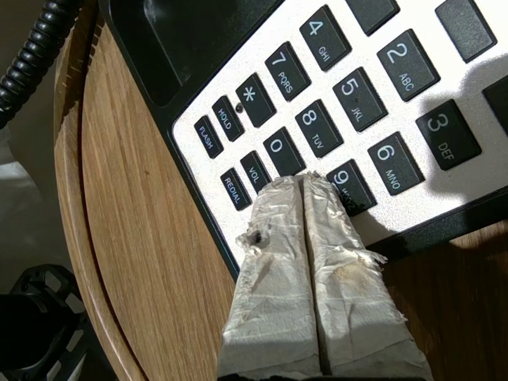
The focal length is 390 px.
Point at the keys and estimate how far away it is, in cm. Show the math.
Location: (350, 101)
Edges: (346, 77), (373, 123)
Size in the image = √((373 − 346)² + (123 − 77)²) = 53 px
Real size ≈ 1.5 cm
Depth = focal length × real size / size in the image = 390 × 1.5 / 53 = 11.0 cm
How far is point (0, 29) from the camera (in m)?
0.35
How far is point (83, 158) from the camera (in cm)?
24.6
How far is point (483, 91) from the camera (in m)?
0.09
